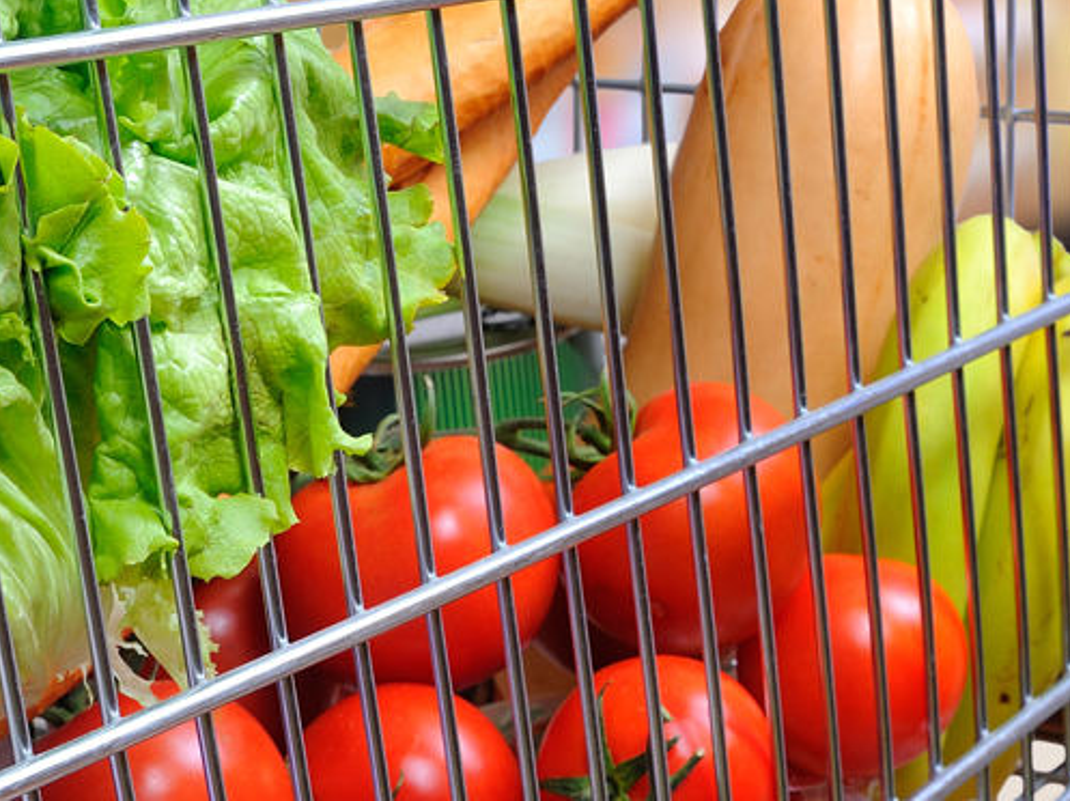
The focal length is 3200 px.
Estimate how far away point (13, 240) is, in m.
0.69
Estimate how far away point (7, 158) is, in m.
0.68
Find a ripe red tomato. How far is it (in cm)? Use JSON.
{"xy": [401, 560], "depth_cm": 85.0}
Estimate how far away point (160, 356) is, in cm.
72.6
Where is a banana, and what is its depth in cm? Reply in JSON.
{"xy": [941, 412], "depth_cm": 96.1}
